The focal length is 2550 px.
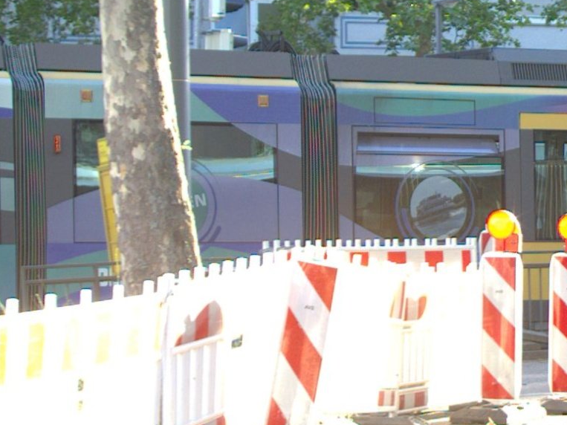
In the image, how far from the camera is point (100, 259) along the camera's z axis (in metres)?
26.3

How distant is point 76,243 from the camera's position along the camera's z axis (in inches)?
1029

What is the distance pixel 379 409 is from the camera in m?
16.0

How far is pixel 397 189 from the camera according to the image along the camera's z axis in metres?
27.9

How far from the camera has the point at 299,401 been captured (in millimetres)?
13878

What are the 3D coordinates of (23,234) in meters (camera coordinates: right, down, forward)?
(-2.62, 0.22, 25.94)

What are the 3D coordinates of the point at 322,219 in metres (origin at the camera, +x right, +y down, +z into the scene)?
(0.37, 0.07, 24.15)

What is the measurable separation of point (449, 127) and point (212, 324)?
15.1 metres

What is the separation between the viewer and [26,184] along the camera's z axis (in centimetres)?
2594

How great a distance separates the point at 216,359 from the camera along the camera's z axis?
523 inches

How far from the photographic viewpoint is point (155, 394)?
1247 centimetres

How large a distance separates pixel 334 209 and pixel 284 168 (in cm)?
75

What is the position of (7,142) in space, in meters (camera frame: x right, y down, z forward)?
(-2.76, -0.70, 25.83)

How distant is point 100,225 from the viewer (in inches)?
1035
